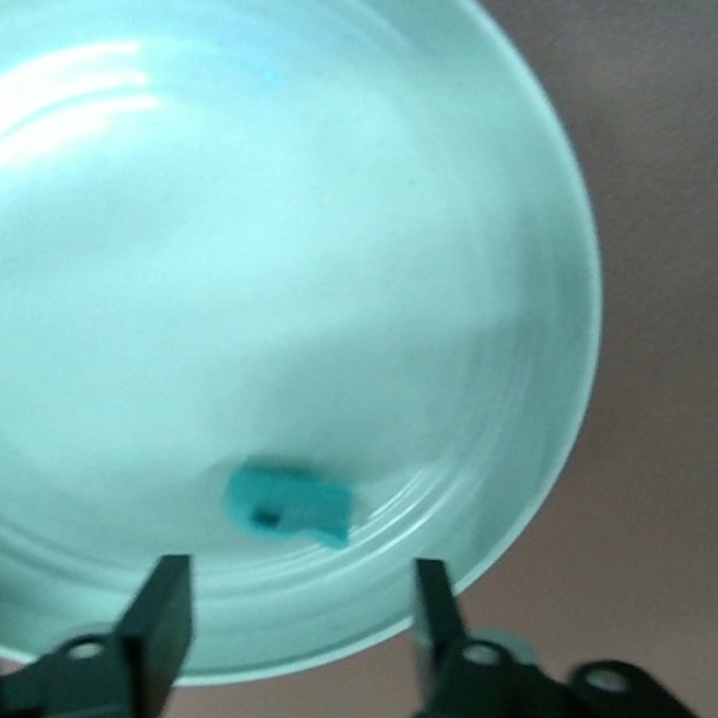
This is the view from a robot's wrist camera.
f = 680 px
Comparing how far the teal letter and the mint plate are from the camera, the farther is the teal letter.
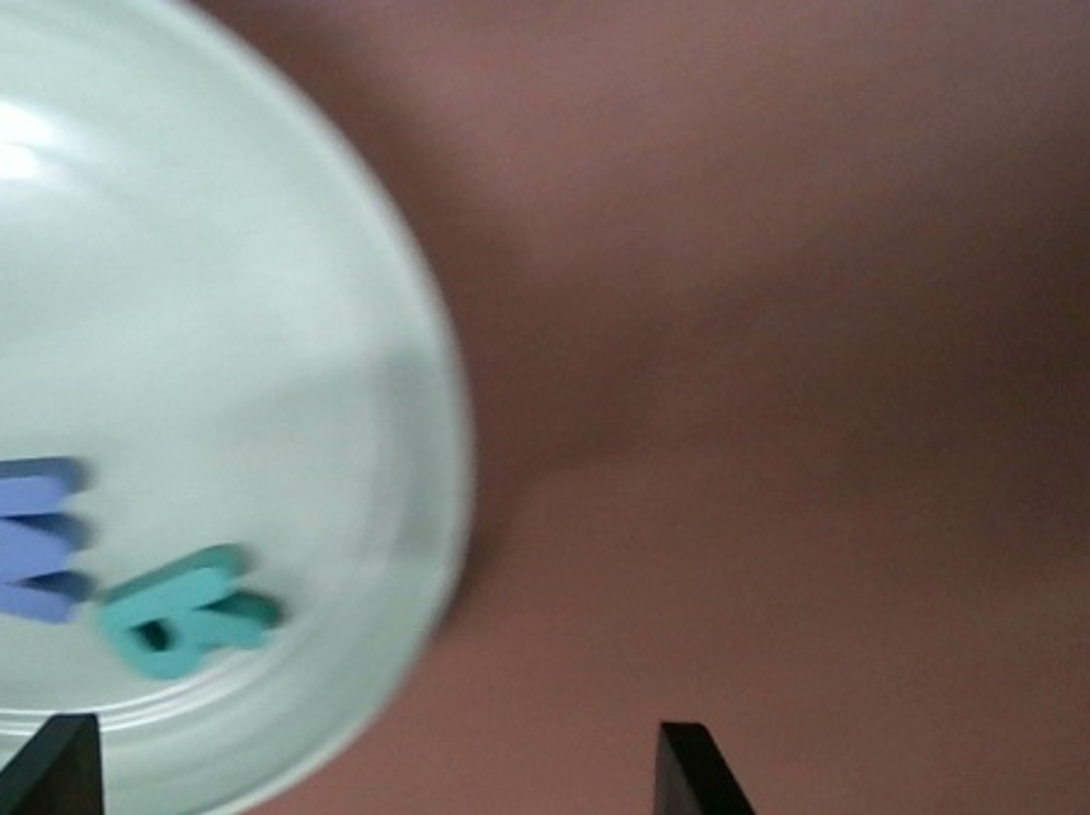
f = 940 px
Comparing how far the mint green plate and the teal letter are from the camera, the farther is the teal letter.
